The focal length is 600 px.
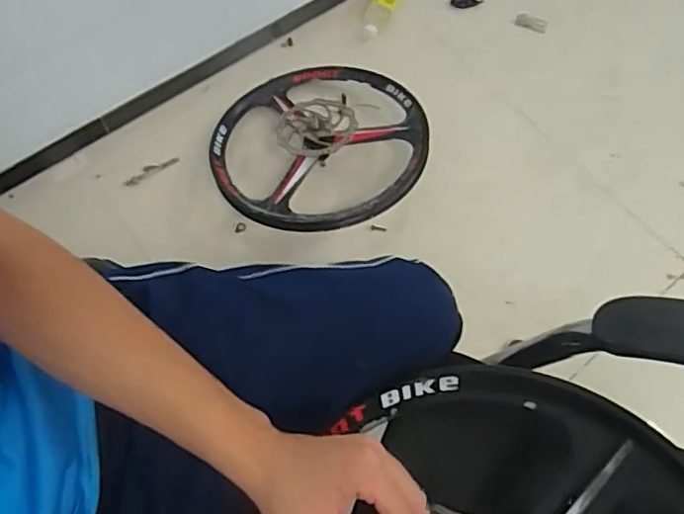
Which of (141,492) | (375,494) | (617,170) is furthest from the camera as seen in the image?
(617,170)

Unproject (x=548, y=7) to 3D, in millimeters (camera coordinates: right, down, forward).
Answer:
(483, -585, 1399)

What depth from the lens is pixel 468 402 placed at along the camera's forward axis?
53.3cm

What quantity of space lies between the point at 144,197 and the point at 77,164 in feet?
0.50

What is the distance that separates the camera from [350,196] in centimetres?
123.8

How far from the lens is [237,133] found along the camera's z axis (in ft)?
4.07

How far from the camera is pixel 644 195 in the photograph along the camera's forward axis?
48.68 inches

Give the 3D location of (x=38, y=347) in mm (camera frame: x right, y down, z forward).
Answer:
(-195, 58, 382)

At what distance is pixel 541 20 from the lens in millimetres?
1373

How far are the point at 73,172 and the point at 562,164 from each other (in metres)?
0.99

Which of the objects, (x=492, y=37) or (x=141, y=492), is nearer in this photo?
(x=141, y=492)

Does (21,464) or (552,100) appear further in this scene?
(552,100)

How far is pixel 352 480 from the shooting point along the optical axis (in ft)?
1.26

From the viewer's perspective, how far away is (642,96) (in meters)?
1.31

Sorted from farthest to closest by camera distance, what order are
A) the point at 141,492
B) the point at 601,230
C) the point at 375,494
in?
the point at 601,230, the point at 141,492, the point at 375,494

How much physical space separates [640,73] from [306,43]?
757 millimetres

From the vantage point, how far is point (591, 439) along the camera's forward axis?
1.553 ft

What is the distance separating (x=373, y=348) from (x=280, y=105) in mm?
770

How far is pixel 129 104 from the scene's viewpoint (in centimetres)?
117.4

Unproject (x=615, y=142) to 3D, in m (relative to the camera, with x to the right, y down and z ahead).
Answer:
(0.582, -0.243, 1.270)

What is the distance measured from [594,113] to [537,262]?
415 mm

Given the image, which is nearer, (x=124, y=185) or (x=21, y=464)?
(x=21, y=464)

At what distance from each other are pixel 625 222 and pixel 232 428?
931 millimetres
